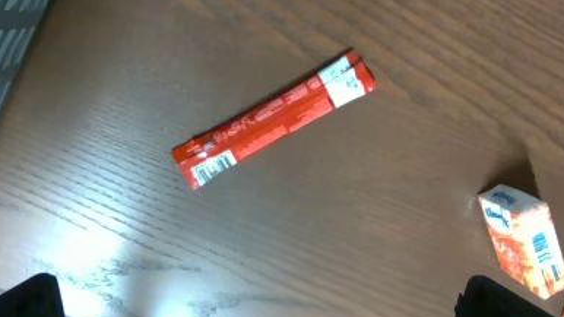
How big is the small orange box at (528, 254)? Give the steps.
Actual span ≈ 8.7 cm
Endpoints: (508, 185), (542, 299)
Span in pixels = √((542 - 508)² + (299 - 185)²) = 119 px
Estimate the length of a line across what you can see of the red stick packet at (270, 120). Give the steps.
Actual span ≈ 15.6 cm
Endpoints: (182, 170), (365, 68)
Span in pixels = √((365 - 182)² + (170 - 68)²) = 210 px
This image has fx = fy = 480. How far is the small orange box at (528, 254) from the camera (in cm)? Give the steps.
Distance from the camera = focal length · actual span / span in pixels = 480 · 8.7 / 119 = 35.1 cm
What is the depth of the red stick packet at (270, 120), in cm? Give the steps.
Distance from the camera = focal length · actual span / span in pixels = 480 · 15.6 / 210 = 35.7 cm
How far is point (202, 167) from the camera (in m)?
0.35
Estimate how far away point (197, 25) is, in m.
0.34
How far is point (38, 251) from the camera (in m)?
0.36
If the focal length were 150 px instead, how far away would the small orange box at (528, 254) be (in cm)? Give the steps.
Distance from the camera = focal length · actual span / span in pixels = 150 · 8.7 / 119 = 11.0 cm
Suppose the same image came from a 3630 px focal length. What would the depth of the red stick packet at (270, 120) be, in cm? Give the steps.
Distance from the camera = focal length · actual span / span in pixels = 3630 · 15.6 / 210 = 269.7 cm
